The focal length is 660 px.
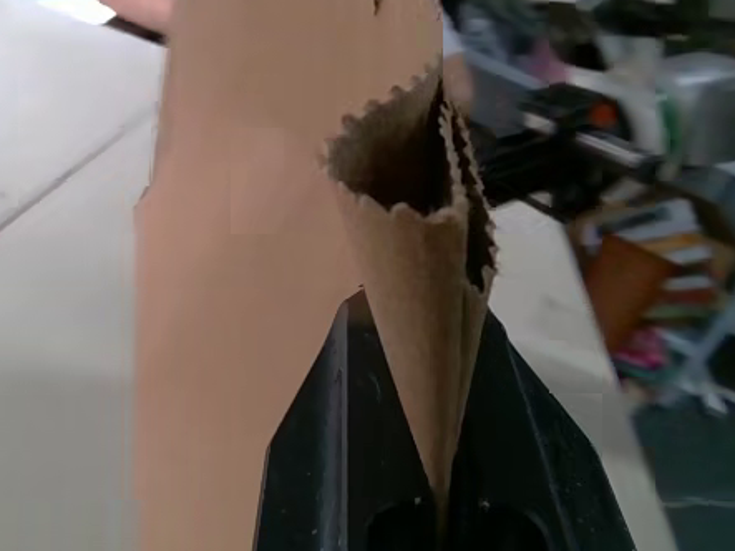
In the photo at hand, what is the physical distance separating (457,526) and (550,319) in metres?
0.431

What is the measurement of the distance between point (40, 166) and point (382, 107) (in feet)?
1.341

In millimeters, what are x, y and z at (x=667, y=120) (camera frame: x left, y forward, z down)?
(-153, 338, -80)

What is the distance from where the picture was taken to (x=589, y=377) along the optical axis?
425 mm

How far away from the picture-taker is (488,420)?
6.5 centimetres

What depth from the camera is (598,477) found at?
0.212 ft

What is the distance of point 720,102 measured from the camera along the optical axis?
0.343 meters

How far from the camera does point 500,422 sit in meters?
0.065

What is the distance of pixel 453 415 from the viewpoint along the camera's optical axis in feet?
0.210

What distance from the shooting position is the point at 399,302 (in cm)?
6.4

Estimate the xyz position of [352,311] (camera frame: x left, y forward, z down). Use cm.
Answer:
(0.2, 7.5, 0.4)

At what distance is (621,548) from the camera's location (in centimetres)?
6.0

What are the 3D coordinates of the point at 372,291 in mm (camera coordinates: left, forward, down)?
(0, 67, 2)

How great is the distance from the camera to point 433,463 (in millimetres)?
63

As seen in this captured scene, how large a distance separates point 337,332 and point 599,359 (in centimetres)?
41.2
